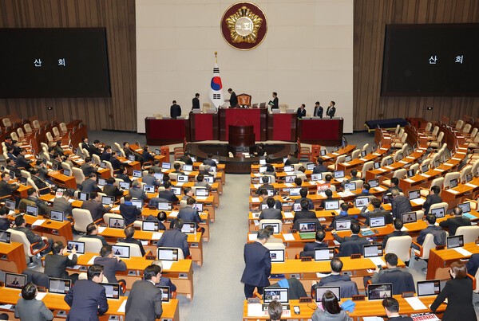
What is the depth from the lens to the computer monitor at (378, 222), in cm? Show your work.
Opposite edges: (368, 222), (385, 221)
Physical span parallel to the image plane ≈ 37.6 cm
Span in the image = √((385 − 368)² + (222 − 221)²) = 17 px
Focal length ≈ 450 px
Depth = focal length × physical span / span in the image = 450 × 37.6 / 17 = 995.3 cm
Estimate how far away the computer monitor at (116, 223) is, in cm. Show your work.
Opposite edges: (108, 222), (124, 223)
Physical span parallel to the image plane ≈ 37.3 cm
Span in the image = √((124 − 108)² + (223 − 222)²) = 16 px
Depth = focal length × physical span / span in the image = 450 × 37.3 / 16 = 1049.1 cm
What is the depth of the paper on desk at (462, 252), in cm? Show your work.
Opposite edges: (452, 248), (472, 253)
Physical span parallel to the image plane ≈ 38.3 cm
Span in the image = √((472 − 452)² + (253 − 248)²) = 21 px
Depth = focal length × physical span / span in the image = 450 × 38.3 / 21 = 820.7 cm
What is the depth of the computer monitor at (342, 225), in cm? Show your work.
Opposite edges: (334, 225), (350, 224)
Physical span parallel to the image plane ≈ 35.6 cm
Span in the image = √((350 − 334)² + (225 − 224)²) = 16 px
Depth = focal length × physical span / span in the image = 450 × 35.6 / 16 = 1001.2 cm
